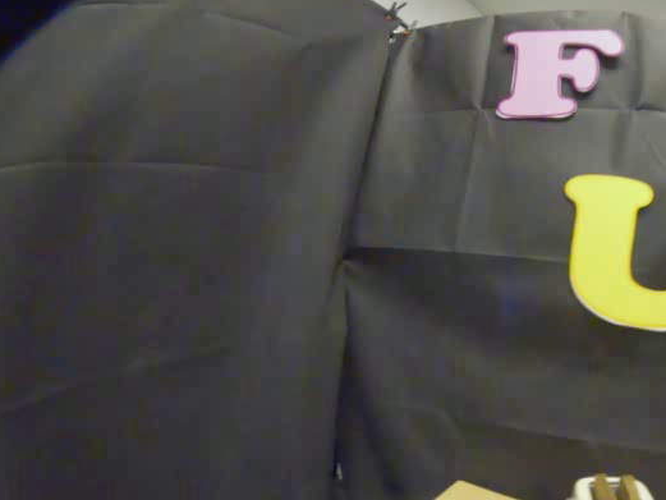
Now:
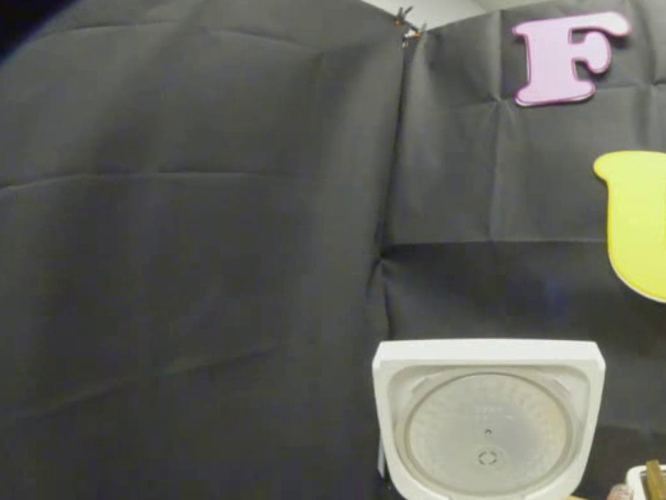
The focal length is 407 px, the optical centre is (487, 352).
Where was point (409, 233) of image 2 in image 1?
[374, 236]
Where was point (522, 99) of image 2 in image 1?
[502, 111]
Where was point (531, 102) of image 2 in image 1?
[511, 116]
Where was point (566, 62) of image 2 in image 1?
[553, 77]
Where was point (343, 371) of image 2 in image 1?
[300, 373]
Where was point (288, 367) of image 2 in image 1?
[247, 367]
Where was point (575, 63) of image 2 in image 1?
[562, 79]
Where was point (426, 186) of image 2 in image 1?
[395, 190]
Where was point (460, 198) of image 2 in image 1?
[428, 206]
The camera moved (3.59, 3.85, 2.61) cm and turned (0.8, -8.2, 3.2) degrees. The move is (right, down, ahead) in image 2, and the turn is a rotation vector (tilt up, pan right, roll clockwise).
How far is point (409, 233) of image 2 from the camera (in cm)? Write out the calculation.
In image 1: (374, 236)
Lens distortion: too large to triangulate
Estimated depth ~ 104.0 cm
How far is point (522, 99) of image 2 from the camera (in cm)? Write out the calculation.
In image 1: (502, 111)
Lens distortion: too large to triangulate
Estimated depth ~ 85.8 cm
